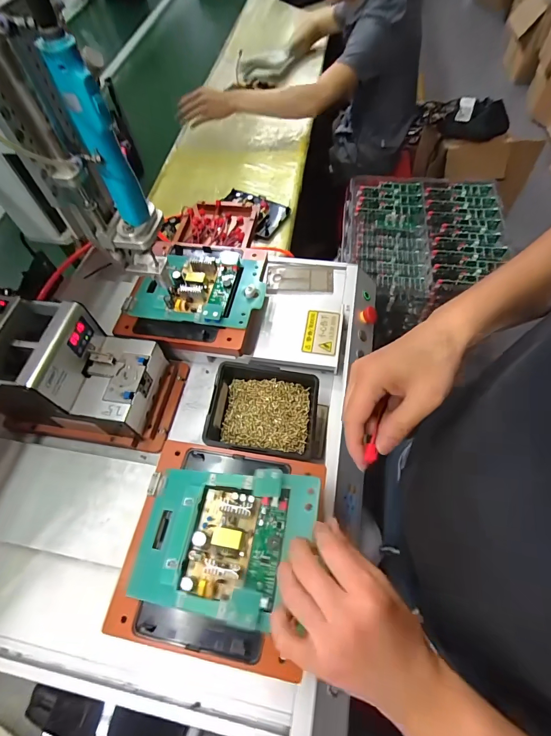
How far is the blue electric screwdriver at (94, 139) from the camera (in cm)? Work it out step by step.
Opposite edges: (53, 37), (142, 225)
True size parallel to the image plane ~ 20.3 cm
Size in the image = sqrt((142 - 53)**2 + (225 - 37)**2) = 208 px
Focal length ~ 360 px
Distance = focal length * true size / size in the image = 360 * 20.3 / 208 = 35.1 cm
